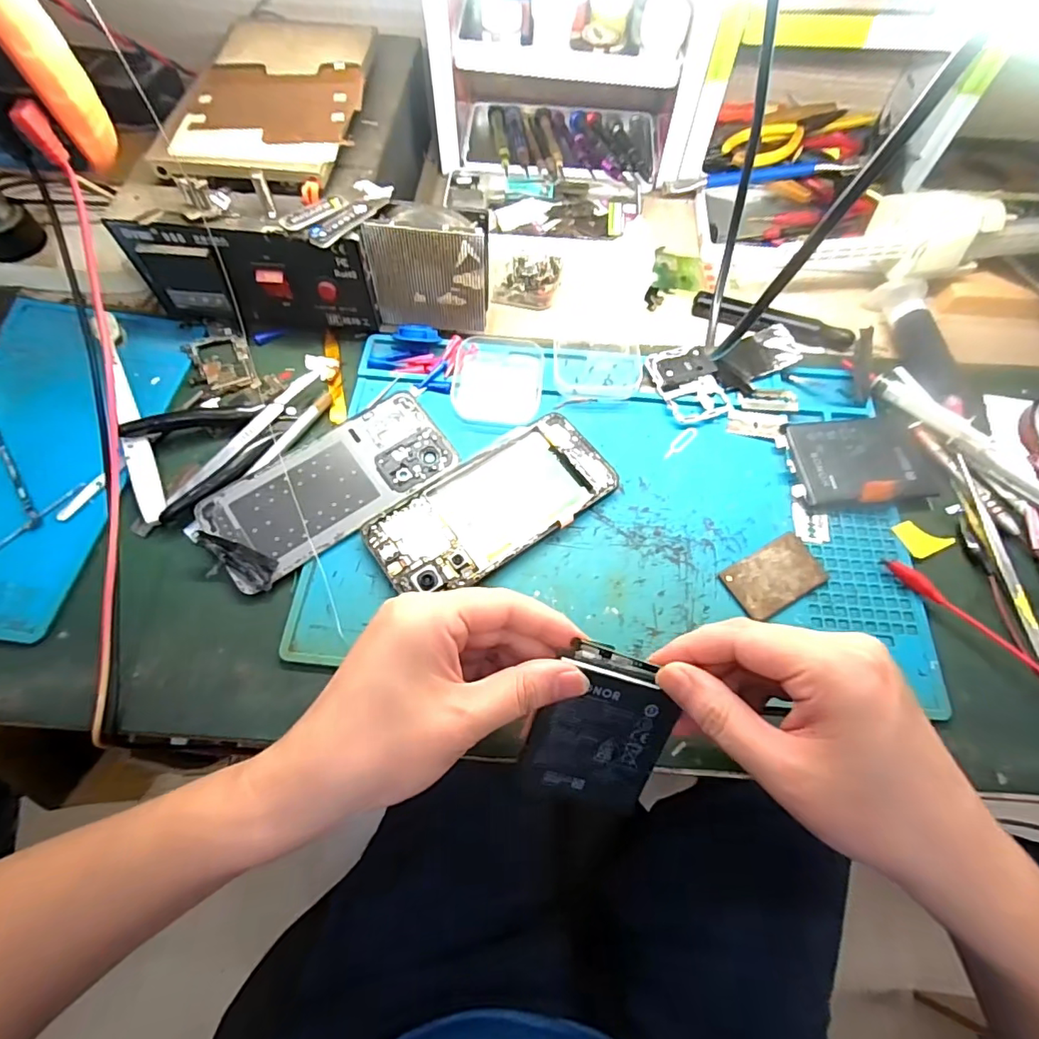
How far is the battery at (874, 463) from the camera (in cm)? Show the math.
Opposite edges: (794, 473), (932, 459)
True span across the line of sight ≈ 9.5 cm
Apparent span = sqrt((932 - 794)^2 + (473 - 459)^2) = 139 px
Focal length ≈ 520 px
Distance from the camera = focal length * true span / apparent span = 520 * 9.5 / 139 = 35.5 cm
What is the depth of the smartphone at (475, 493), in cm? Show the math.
Opposite edges: (385, 578), (594, 447)
True span across the line of sight ≈ 16.0 cm
Apparent span = sqrt((594 - 385)^2 + (578 - 447)^2) = 247 px
Distance from the camera = focal length * true span / apparent span = 520 * 16.0 / 247 = 33.7 cm
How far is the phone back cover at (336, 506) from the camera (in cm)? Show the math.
Opposite edges: (215, 559), (429, 418)
True span across the line of sight ≈ 16.7 cm
Apparent span = sqrt((429 - 215)^2 + (559 - 418)^2) = 256 px
Distance from the camera = focal length * true span / apparent span = 520 * 16.7 / 256 = 33.9 cm
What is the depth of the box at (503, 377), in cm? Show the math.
Opposite edges: (450, 382), (543, 382)
True span across the line of sight ≈ 6.6 cm
Apparent span = 543 - 450 = 93 px
Distance from the camera = focal length * true span / apparent span = 520 * 6.6 / 93 = 36.9 cm
